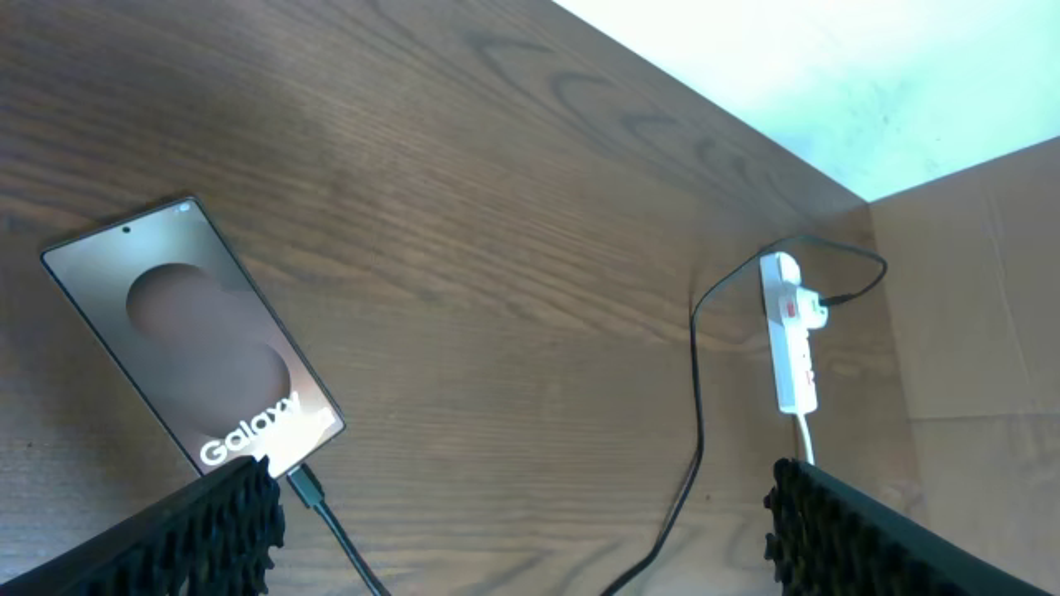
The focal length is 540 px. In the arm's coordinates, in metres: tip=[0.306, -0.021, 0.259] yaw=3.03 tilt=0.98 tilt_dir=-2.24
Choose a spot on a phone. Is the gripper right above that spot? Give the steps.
Phone: pixel (153, 278)
Going straight down, the gripper lands at: (230, 478)
Offset right in the picture ≈ -0.057 m
Offset up in the picture ≈ 0.101 m
Picture right, in the arm's axes = (cos(yaw), sin(yaw)) = (cos(3.03), sin(3.03)) = (-0.994, 0.111)
Picture up, in the arm's axes = (-sin(yaw), cos(yaw)) = (-0.111, -0.994)
Move = offset right * picture right + offset up * picture up = -0.057 * (-0.994, 0.111) + 0.101 * (-0.111, -0.994) = (0.045, -0.107) m
Goal = tip + move = (0.306, -0.021) + (0.045, -0.107) = (0.351, -0.128) m
Distance to move = sqrt(0.045^2 + (-0.107)^2) = 0.116 m
Lined up (within 0.02 m)? 0.116 >= 0.02, so no
